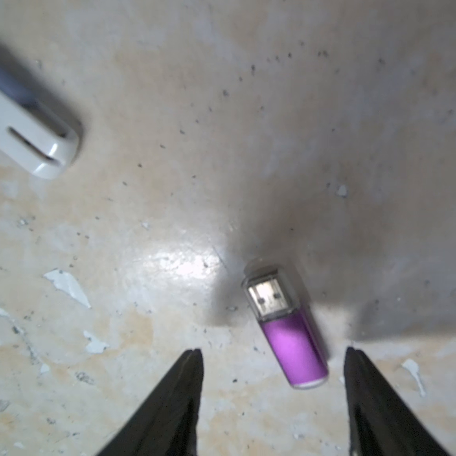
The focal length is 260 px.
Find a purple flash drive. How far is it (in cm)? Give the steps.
Position in the image: (280, 315)
Edges: (258, 269), (313, 386)
Size in the image = √((313 - 258)² + (386 - 269)²) = 129 px
Actual size ≈ 5.0 cm
Depth = focal length · actual size / size in the image = 260 · 5.0 / 129 = 10.1 cm
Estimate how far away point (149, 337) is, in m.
0.116
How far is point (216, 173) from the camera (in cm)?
8.8
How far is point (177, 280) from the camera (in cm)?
10.4
